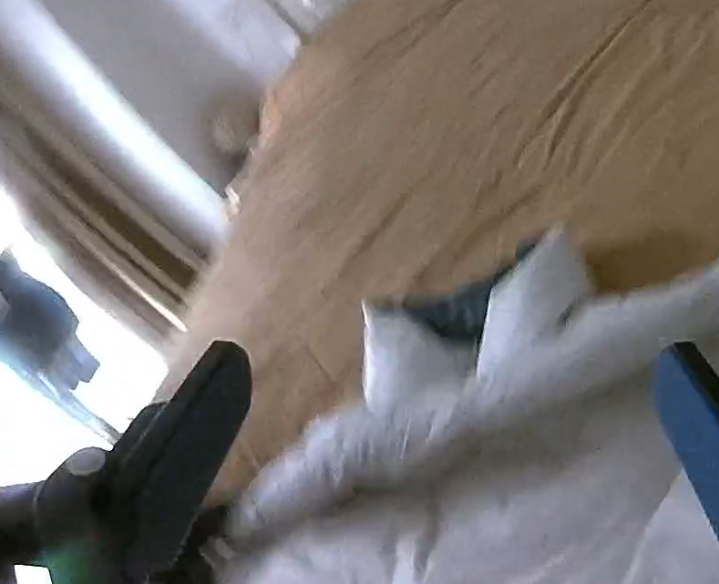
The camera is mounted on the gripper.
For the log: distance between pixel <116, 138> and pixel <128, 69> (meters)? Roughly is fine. I get 0.21 meters.
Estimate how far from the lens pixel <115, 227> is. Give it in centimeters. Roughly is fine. Estimated at 163 centimeters.
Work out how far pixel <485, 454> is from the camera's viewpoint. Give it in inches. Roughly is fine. About 13 inches.
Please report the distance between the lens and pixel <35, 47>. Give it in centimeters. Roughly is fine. Somewhere near 139 centimeters.
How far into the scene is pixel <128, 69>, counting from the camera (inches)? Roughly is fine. About 60 inches.
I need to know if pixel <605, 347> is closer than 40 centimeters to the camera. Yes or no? Yes
